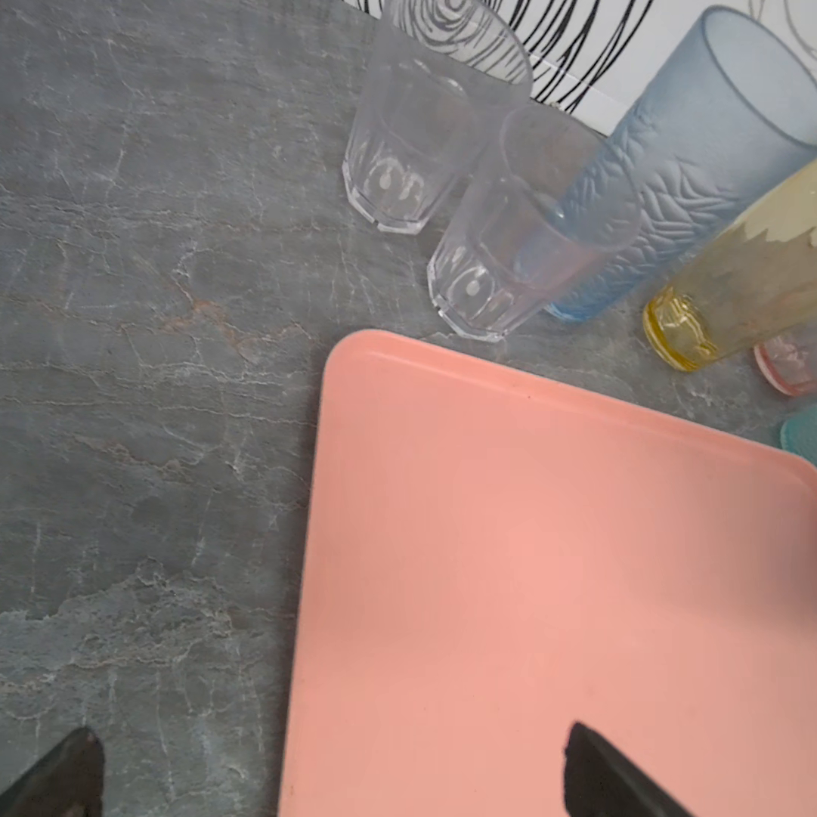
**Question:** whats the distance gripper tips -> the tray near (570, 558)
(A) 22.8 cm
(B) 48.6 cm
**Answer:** (A)

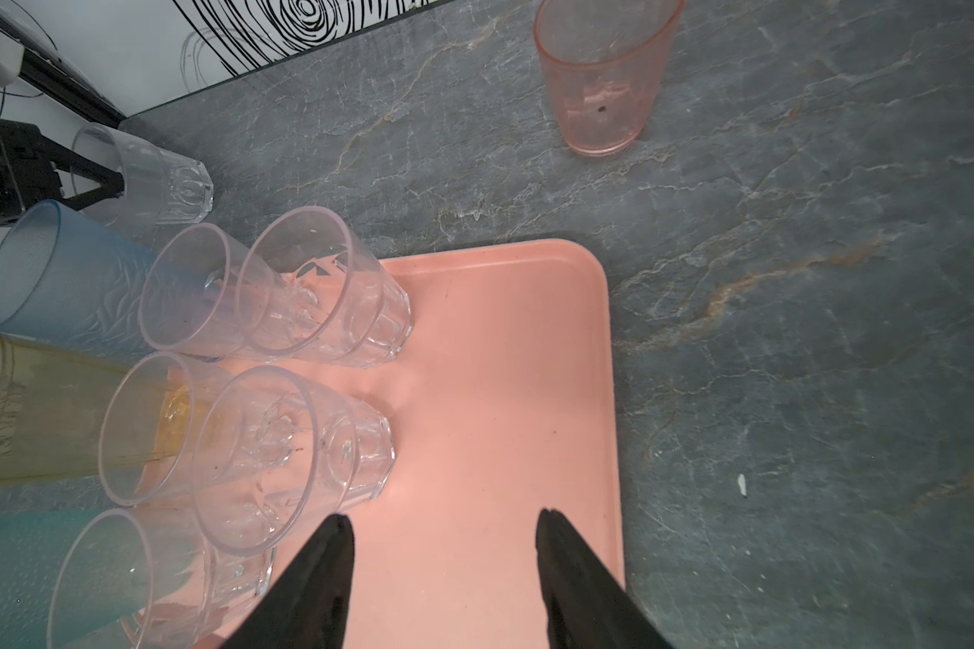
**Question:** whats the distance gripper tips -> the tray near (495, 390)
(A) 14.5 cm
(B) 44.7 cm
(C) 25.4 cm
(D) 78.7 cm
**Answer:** (A)

